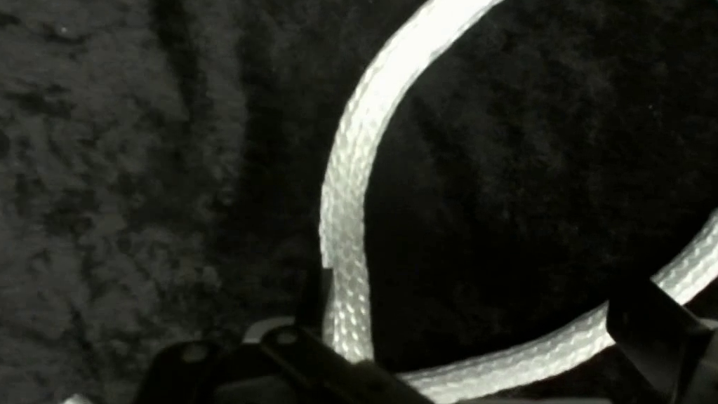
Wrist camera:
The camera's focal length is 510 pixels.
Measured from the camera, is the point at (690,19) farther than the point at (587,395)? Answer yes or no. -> No
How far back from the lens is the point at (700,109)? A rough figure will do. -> Around 17 cm
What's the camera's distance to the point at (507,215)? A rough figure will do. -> Around 18 cm
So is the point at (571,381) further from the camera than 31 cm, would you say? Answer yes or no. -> No
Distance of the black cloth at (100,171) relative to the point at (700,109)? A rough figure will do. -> Around 20 cm
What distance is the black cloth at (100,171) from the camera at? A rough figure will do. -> Around 17 cm
